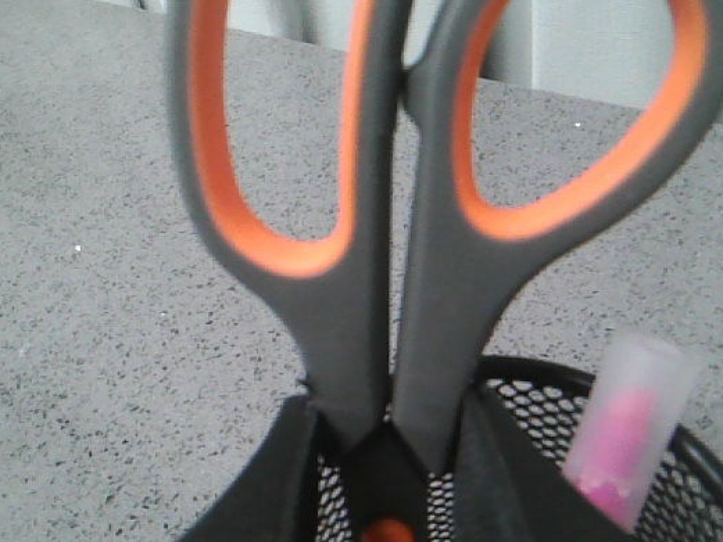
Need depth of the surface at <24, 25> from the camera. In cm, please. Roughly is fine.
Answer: I'd estimate 64 cm.
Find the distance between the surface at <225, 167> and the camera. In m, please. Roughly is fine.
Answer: 0.09 m.
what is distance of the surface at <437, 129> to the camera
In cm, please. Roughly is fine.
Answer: The depth is 9 cm.
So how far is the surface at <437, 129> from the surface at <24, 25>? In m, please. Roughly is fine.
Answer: It comes to 0.67 m.
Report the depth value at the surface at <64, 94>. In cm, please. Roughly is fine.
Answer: Maybe 51 cm.
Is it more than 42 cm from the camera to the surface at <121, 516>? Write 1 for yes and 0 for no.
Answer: 0
